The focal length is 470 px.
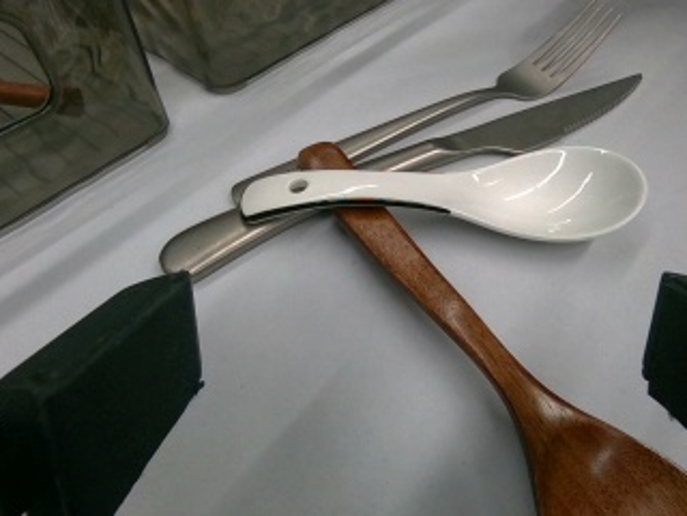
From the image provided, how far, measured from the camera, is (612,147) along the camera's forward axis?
7.46 inches

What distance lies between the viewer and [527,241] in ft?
0.523

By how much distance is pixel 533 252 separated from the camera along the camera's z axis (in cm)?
15.7

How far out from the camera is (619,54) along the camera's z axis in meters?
0.232

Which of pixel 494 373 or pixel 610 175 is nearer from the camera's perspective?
pixel 494 373

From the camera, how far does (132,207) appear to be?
0.560 feet

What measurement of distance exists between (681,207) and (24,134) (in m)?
0.230

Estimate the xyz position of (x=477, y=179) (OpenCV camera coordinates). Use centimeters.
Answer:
(4.7, -2.7, 15.9)

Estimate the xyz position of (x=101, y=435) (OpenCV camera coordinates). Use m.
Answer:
(-0.032, 0.024, 0.065)

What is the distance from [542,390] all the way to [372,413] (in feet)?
0.147

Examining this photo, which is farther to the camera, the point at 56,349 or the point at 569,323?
the point at 569,323

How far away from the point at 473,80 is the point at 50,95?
0.169 m

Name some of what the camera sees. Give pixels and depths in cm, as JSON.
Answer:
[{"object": "white ceramic spoon", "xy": [527, 194], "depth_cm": 15.6}, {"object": "brown wooden spoon", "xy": [439, 291], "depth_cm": 13.2}, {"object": "steel fork", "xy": [462, 102], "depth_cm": 20.1}]

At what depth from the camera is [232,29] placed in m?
0.191

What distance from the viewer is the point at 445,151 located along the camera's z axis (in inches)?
7.06

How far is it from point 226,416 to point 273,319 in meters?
0.031

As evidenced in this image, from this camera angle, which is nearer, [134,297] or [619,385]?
[134,297]

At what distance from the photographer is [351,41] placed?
0.234 metres
